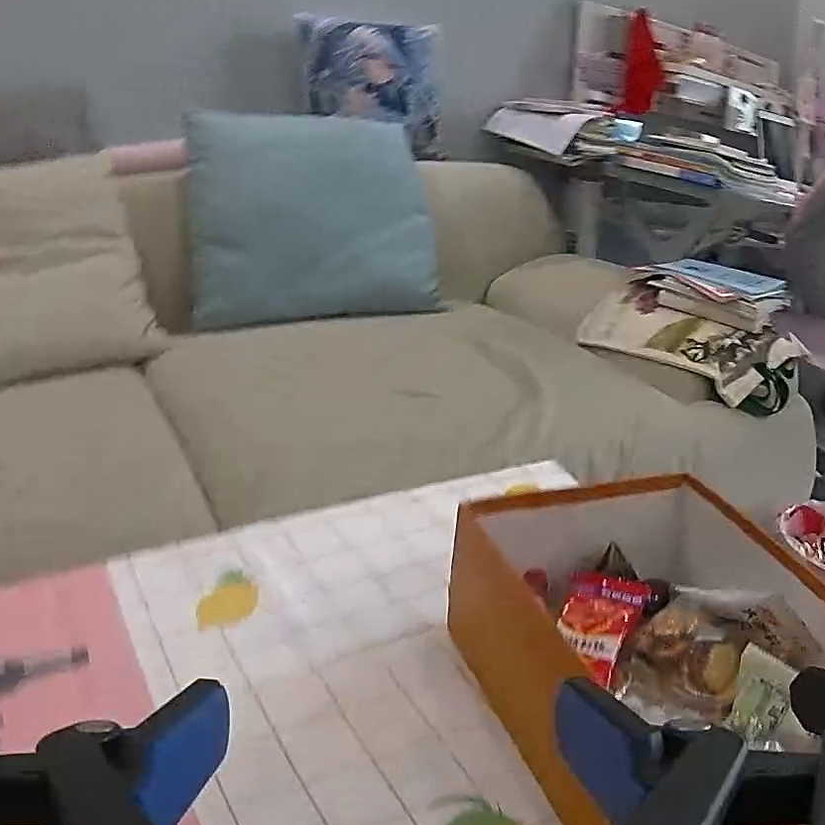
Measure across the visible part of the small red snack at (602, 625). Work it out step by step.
Physical size: about 5.2 cm
Edge pixels: (563, 607), (627, 637)
Apparent size = sqrt((627 - 563)^2 + (637 - 607)^2) = 71 px
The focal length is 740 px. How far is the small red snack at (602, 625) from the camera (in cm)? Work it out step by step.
Depth = focal length * physical size / apparent size = 740 * 5.2 / 71 = 54.2 cm
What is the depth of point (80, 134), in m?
1.145
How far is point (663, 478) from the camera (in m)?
0.569
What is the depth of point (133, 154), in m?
1.201
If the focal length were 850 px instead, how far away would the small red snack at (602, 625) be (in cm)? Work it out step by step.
Depth = focal length * physical size / apparent size = 850 * 5.2 / 71 = 62.3 cm
